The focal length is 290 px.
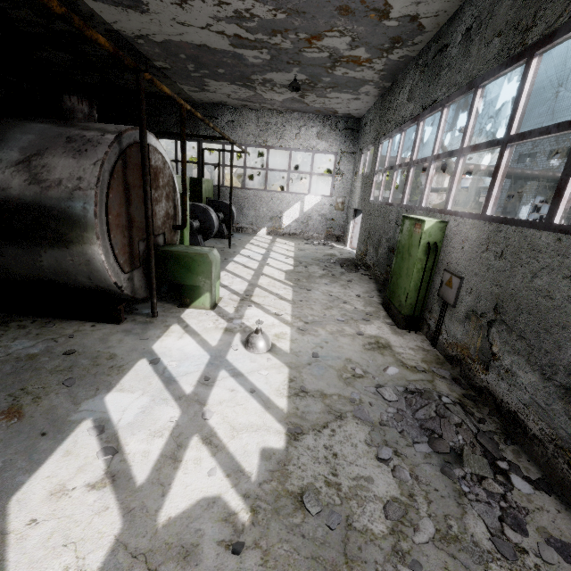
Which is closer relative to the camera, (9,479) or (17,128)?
(9,479)

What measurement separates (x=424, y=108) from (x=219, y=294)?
7323mm

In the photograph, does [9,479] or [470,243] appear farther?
[470,243]

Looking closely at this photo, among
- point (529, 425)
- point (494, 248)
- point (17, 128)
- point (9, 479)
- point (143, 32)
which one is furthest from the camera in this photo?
point (143, 32)

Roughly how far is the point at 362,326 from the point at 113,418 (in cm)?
500

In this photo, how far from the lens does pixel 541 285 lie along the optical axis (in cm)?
355

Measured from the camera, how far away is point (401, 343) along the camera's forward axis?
592 cm

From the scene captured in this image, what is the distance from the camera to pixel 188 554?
227 centimetres

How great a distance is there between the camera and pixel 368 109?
46.0 ft

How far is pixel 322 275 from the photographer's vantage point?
1034cm

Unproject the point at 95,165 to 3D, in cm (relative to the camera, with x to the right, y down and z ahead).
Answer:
(-311, -197, 468)

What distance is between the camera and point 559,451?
3129mm

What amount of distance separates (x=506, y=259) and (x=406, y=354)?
2.36 metres

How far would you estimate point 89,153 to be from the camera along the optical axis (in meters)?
4.76

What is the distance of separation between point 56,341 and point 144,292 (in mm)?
1940

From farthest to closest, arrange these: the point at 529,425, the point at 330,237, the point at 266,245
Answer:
the point at 330,237
the point at 266,245
the point at 529,425

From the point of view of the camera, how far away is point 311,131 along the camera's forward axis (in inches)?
634

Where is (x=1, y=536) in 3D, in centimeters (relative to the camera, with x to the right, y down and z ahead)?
(-227, 200, 228)

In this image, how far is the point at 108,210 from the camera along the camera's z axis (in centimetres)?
491

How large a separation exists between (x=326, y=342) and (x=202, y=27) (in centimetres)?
924

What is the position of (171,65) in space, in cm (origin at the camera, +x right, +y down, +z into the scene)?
(-435, -841, 1092)

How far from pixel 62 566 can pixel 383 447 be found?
121 inches

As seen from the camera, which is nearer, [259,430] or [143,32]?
[259,430]
